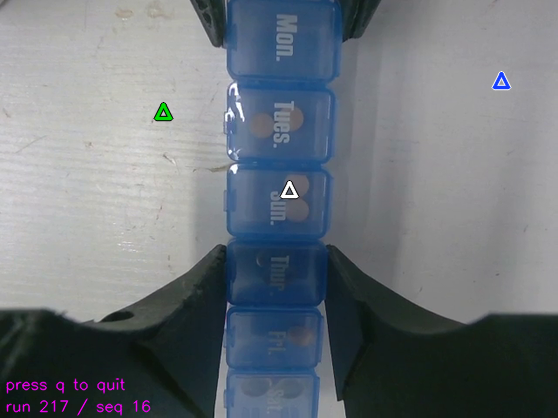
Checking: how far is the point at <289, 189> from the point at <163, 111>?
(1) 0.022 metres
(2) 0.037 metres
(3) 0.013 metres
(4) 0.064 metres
(4)

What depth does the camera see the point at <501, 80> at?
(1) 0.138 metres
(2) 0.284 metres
(1)

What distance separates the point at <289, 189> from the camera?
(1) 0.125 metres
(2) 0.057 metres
(1)

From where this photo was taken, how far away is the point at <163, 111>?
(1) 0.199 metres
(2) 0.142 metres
(2)

